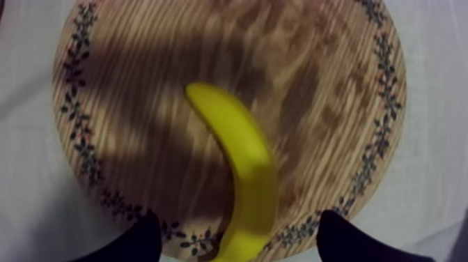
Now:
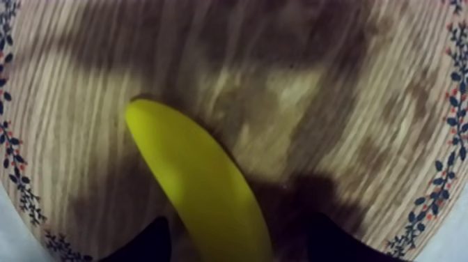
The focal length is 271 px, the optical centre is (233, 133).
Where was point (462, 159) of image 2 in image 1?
[394, 119]
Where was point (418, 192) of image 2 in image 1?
[366, 141]
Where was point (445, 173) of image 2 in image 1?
[383, 128]
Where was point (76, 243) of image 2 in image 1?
[129, 197]
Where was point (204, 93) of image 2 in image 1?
[230, 81]
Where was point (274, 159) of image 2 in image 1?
[272, 119]
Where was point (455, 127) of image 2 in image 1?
[385, 97]
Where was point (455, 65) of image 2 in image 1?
[380, 59]
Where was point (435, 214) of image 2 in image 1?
[381, 157]
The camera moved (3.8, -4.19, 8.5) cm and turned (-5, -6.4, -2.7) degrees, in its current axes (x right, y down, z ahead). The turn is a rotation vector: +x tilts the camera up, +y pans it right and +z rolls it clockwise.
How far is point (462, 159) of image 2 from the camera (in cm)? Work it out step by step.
Match in image 1: (394, 119)
Lens distortion: too large to triangulate
Estimated depth ≈ 12.7 cm
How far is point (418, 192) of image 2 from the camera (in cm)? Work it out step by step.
Match in image 1: (366, 141)
Lens distortion: too large to triangulate
Estimated depth ≈ 13.4 cm
